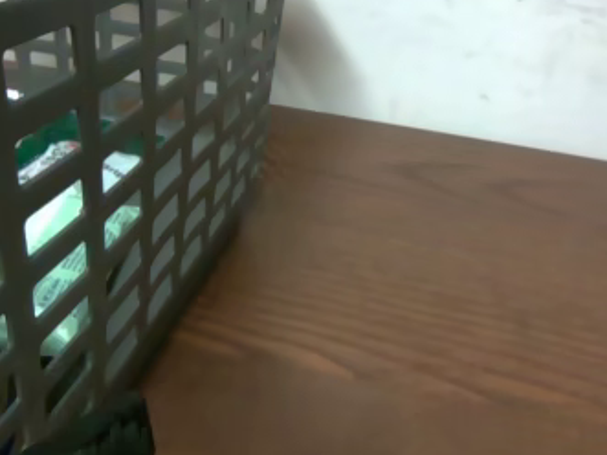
Prompt: Which is further into the scene, the spot at column 101, row 450 or the spot at column 430, row 221?
Response: The spot at column 430, row 221

Prompt: I need to know which of the spot at column 217, row 389 and the spot at column 563, row 331 is farther from the camera.
Response: The spot at column 563, row 331

Prompt: How far is the spot at column 543, row 184 from where the picture was taken?
Response: 51.8 centimeters

Prompt: How far would I have to move to get from the spot at column 411, row 44 to the spot at column 217, row 389 in a straight line?
Response: 38.9 centimeters

Prompt: Find the distance between the spot at column 411, row 44 and the camera.
Response: 56.1 centimeters

Prompt: I'm wondering how far the spot at column 430, row 221 is from the spot at column 217, row 155.
Response: 19.0 centimeters

Prompt: I want to know how far the spot at column 217, row 155 is from the camera.
Response: 33.8 centimeters

Prompt: Not the pixel distance, the real one: how far is the spot at column 101, row 450 from the spot at column 543, row 184?
Response: 50.3 centimeters

